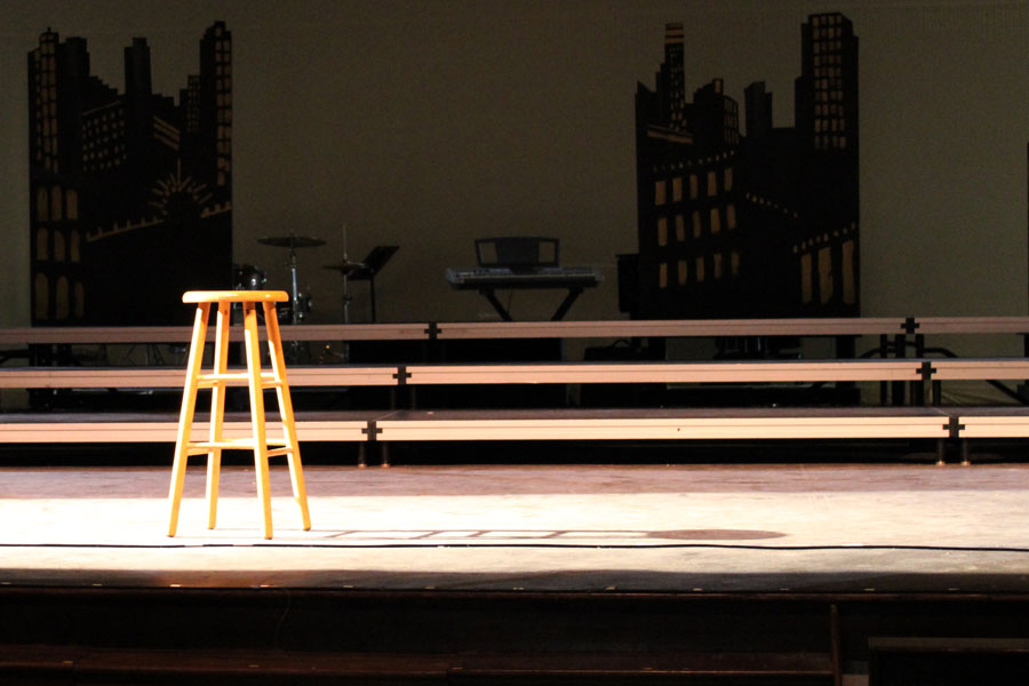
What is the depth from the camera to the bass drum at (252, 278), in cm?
1379.7
